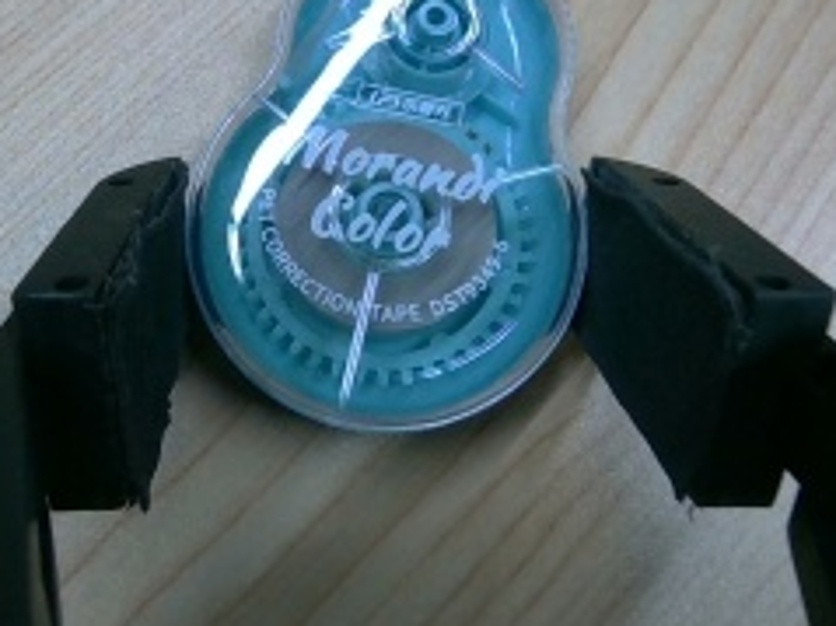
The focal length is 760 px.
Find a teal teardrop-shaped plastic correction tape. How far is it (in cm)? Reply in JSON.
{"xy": [386, 236], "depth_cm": 8.5}
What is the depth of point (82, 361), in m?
0.068
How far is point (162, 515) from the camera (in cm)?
9.8
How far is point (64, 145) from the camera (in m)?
0.111
